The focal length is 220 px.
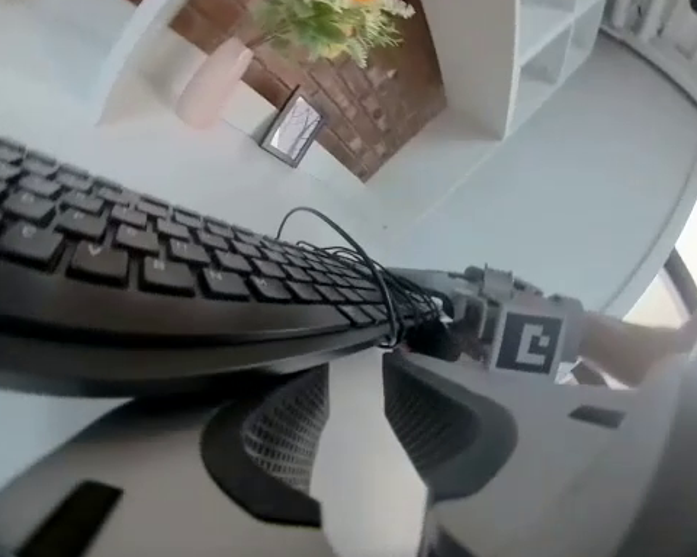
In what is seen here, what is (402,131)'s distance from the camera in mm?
692

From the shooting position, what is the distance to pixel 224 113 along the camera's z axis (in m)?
0.293

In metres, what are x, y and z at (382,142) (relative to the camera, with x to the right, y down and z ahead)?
(0.124, -0.493, 0.697)

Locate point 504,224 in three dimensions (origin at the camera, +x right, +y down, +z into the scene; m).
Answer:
(0.442, -0.142, 0.525)

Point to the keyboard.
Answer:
(109, 267)

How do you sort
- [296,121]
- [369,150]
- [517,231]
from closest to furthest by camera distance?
1. [296,121]
2. [517,231]
3. [369,150]

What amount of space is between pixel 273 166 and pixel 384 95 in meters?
0.446

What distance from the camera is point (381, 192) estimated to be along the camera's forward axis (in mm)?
693

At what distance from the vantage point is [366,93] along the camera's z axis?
48.6 centimetres

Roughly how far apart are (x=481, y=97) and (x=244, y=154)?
1.987 ft

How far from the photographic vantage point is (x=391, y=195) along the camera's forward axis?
0.676 metres

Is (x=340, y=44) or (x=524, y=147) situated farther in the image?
(x=524, y=147)

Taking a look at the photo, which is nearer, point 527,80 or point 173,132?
point 173,132

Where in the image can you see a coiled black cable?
(385, 292)

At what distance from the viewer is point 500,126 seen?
0.448m

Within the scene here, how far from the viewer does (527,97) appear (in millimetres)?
420

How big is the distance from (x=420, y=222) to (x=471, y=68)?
0.450 metres

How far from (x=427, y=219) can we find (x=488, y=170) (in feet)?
0.799

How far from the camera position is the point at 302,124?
0.396 metres
